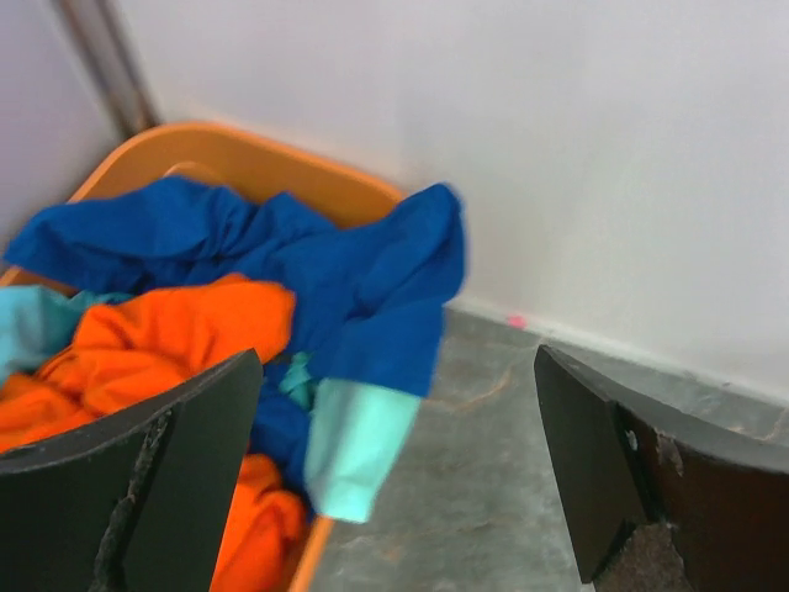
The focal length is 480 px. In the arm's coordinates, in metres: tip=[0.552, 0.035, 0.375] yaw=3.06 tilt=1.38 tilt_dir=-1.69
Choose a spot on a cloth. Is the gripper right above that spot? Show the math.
Cloth: at (40, 317)
Where the gripper would land: (357, 462)
Gap right in the picture ≈ -0.237 m
Gap up in the picture ≈ 0.103 m
Picture right, in the arm's axes = (cos(yaw), sin(yaw)) = (cos(3.06), sin(3.06)) = (-0.997, 0.082)
Picture up, in the arm's axes = (-sin(yaw), cos(yaw)) = (-0.082, -0.997)
Move = gap right × picture right + gap up × picture up = -0.237 × (-0.997, 0.082) + 0.103 × (-0.082, -0.997) = (0.228, -0.122) m
Target = tip + move = (0.552, 0.035) + (0.228, -0.122) = (0.780, -0.087) m
Length of the move = √(0.228² + (-0.122)²) = 0.259 m
Lined up (within 0.02 m)? 0.259 ≥ 0.02, so no
